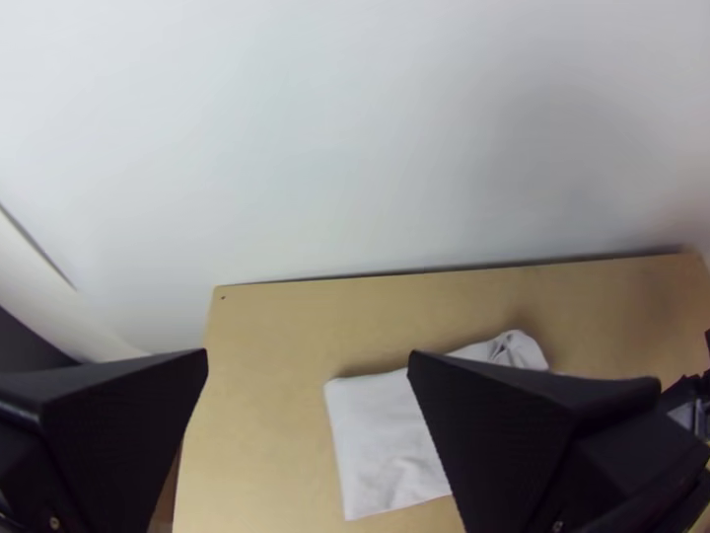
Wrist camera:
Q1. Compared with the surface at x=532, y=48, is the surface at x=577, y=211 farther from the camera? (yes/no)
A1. Yes.

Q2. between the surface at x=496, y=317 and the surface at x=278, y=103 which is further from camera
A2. surface at x=496, y=317

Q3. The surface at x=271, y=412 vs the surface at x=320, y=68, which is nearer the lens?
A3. surface at x=320, y=68

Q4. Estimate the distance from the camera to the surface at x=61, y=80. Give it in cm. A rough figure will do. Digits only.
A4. 25

